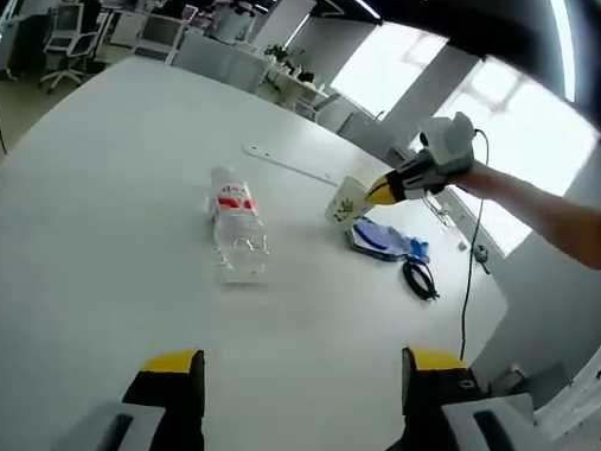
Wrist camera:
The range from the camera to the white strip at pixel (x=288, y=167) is 58.0 centimeters.
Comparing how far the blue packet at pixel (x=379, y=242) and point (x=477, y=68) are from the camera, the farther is point (x=477, y=68).
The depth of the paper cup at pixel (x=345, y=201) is 41.4 centimeters.
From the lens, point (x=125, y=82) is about 46.5 centimeters away.
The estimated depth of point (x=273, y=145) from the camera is 63.6 centimeters.
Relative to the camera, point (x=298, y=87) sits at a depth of 338.1 centimeters.
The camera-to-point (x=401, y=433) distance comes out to 21.5 centimeters.
